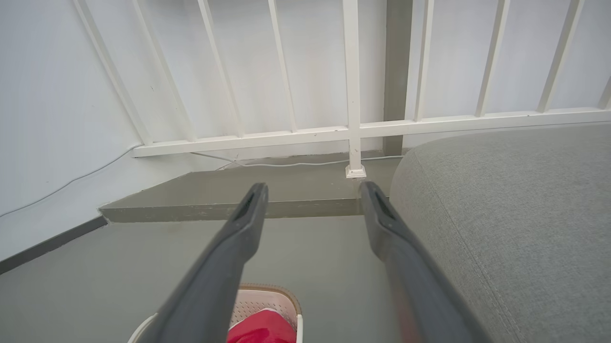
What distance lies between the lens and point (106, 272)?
0.723m

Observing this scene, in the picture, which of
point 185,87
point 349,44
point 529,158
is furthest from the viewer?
point 185,87

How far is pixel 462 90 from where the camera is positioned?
0.846 metres

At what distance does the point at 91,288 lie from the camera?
2.212 feet

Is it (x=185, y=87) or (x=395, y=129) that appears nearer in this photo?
(x=395, y=129)

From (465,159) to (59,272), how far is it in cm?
120.5

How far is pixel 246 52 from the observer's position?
0.905m

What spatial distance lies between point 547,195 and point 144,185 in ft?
3.965

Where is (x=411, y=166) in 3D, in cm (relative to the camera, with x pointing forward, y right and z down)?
(44.6, 20.5, -0.7)

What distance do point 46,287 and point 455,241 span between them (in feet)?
3.693

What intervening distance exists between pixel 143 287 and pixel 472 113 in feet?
4.121

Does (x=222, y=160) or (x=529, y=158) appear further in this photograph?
(x=222, y=160)

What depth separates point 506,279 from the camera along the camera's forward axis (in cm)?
21.9

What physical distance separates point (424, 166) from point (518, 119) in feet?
1.764

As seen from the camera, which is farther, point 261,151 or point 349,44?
point 261,151

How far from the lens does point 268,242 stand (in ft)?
2.411

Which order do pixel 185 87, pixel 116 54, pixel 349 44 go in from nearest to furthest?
pixel 349 44 → pixel 116 54 → pixel 185 87

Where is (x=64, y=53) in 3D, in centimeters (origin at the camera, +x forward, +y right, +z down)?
(69.6, -75.9, -37.4)

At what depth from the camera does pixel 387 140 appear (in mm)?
964

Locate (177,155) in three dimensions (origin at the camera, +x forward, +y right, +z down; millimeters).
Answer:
(1021, -557, -67)

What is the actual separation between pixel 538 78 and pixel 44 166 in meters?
1.724

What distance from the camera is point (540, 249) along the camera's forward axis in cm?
22.4

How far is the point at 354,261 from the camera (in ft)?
2.079
